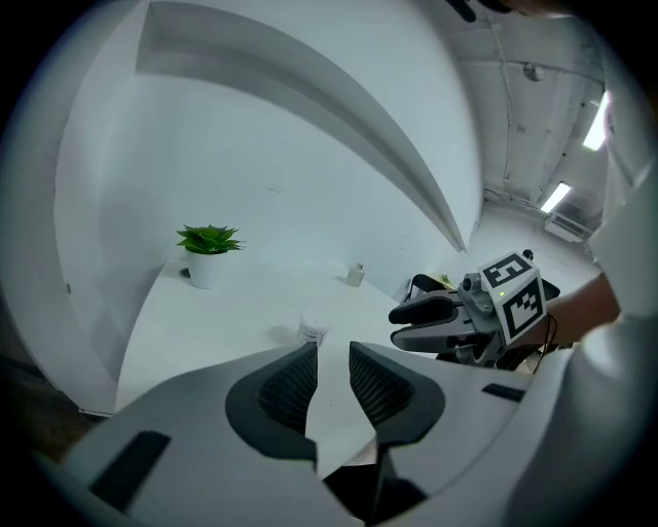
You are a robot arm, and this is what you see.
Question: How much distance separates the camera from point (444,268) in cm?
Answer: 265 cm

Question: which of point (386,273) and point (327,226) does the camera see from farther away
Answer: point (386,273)

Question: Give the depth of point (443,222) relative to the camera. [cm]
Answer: 169 cm

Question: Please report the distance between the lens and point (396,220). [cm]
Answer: 103 cm

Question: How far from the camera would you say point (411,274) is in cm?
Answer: 161 cm

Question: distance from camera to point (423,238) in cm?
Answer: 144 cm

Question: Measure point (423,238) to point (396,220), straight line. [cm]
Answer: 63 cm

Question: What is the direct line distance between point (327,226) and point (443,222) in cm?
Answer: 178 cm

